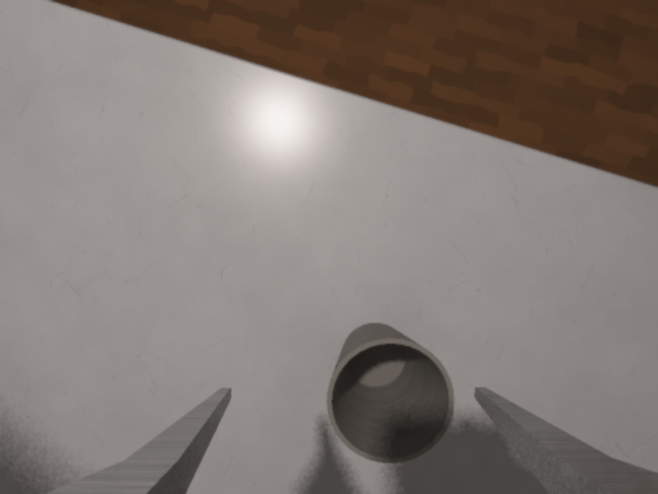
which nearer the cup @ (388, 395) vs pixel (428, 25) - The cup @ (388, 395).
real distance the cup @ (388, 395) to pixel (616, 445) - 0.19 metres.
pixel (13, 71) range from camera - 0.35 metres.
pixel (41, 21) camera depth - 0.35 metres.
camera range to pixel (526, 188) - 0.36 metres.
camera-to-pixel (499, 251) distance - 0.36 metres.
